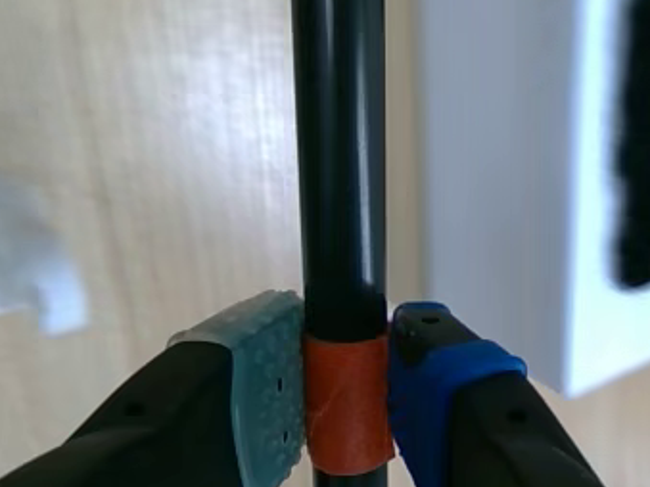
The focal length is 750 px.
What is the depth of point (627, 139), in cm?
21.5
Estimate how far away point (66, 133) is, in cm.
20.7
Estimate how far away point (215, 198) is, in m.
0.237
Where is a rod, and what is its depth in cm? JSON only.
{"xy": [334, 137], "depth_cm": 10.8}
